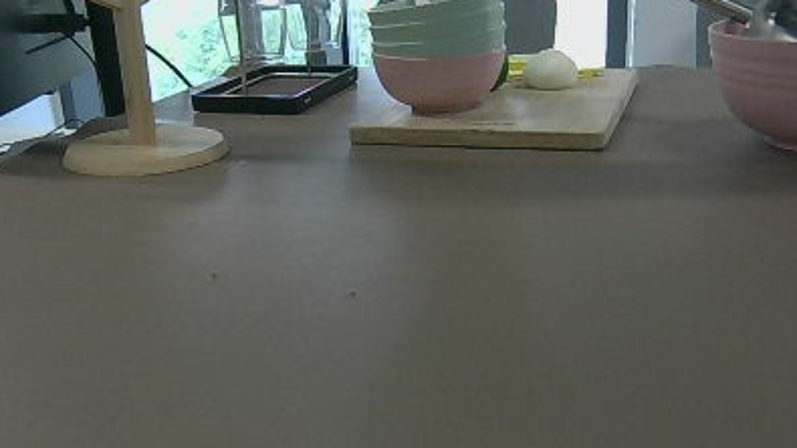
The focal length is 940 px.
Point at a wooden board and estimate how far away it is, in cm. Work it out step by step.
Location: (517, 118)
Edges: (355, 144), (625, 106)
Size in pixels = √((625 - 355)² + (144 - 106)²) = 273 px
True size ≈ 26.4 cm
Depth = focal length × true size / size in pixels = 940 × 26.4 / 273 = 90.9 cm
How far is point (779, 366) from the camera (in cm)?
42.7
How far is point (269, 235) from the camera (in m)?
0.641
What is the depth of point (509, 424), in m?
0.392
